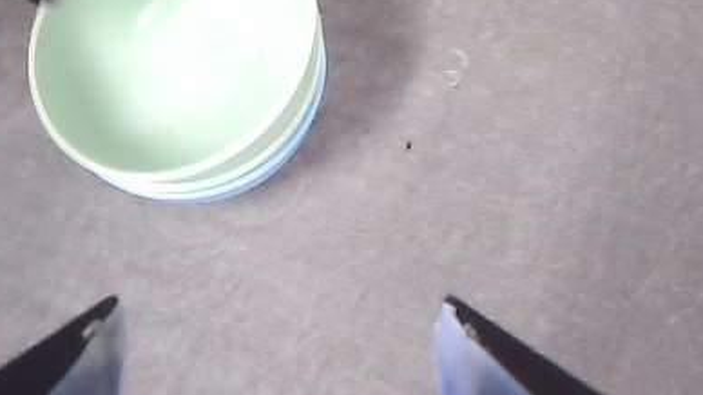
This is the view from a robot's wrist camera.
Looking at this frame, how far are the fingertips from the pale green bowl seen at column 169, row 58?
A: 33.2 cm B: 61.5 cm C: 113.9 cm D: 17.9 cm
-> A: 33.2 cm
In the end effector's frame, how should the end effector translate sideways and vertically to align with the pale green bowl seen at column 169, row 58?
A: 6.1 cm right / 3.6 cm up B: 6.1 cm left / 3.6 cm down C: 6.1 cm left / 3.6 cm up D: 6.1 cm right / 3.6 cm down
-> B: 6.1 cm left / 3.6 cm down
